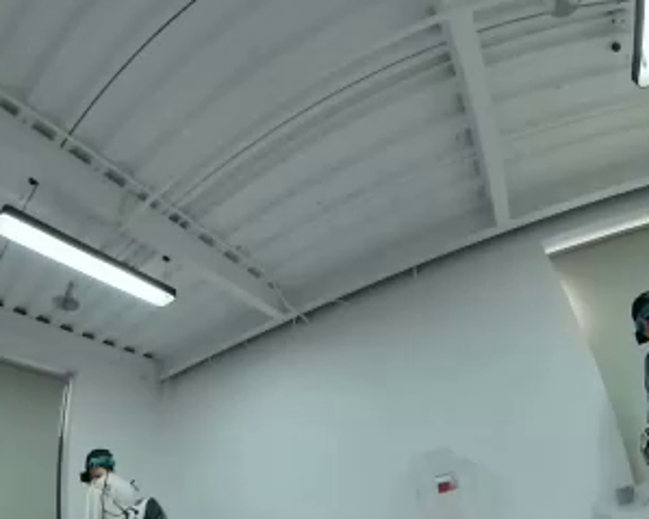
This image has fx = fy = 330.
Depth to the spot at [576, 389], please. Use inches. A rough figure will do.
59 inches
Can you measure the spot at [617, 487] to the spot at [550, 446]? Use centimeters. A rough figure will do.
49 centimeters
